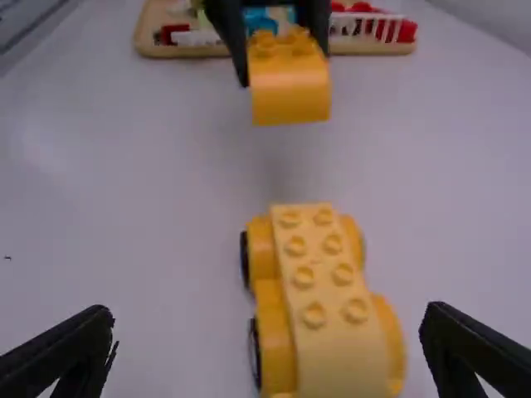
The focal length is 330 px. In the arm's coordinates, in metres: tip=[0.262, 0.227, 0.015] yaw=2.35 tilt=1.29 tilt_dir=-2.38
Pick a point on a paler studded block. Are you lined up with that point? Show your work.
Paler studded block: at (342, 359)
Where the gripper would land, going straight down: (265, 364)
Error right in the picture ≈ 0.027 m
Error up in the picture ≈ 0.000 m
Picture right, in the arm's axes = (cos(yaw), sin(yaw)) = (cos(2.35), sin(2.35)) = (-0.703, 0.711)
Picture up, in the arm's axes = (-sin(yaw), cos(yaw)) = (-0.711, -0.703)
Move = error right × picture right + error up × picture up = 0.027 × (-0.703, 0.711) + 0.000 × (-0.711, -0.703) = (-0.019, 0.019) m
Goal = tip + move = (0.262, 0.227) + (-0.019, 0.019) = (0.243, 0.246) m
Length of the move = √((-0.019)² + 0.019²) = 0.027 m
Lined up (within 0.02 m)? 0.027 ≥ 0.02, so no
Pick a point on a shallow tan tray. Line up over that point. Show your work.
Shallow tan tray: at (187, 51)
Where the gripper would land, going straight down: (265, 364)
Error right in the picture ≈ -0.093 m
Error up in the picture ≈ 0.354 m
Picture right, in the arm's axes = (cos(yaw), sin(yaw)) = (cos(2.35), sin(2.35)) = (-0.703, 0.711)
Picture up, in the arm's axes = (-sin(yaw), cos(yaw)) = (-0.711, -0.703)
Move = error right × picture right + error up × picture up = -0.093 × (-0.703, 0.711) + 0.354 × (-0.711, -0.703) = (-0.186, -0.315) m
Goal = tip + move = (0.262, 0.227) + (-0.186, -0.315) = (0.076, -0.088) m
Length of the move = √((-0.186)² + (-0.315)²) = 0.366 m
Lined up to begin with (within 0.02 m)? 0.366 ≥ 0.02, so no
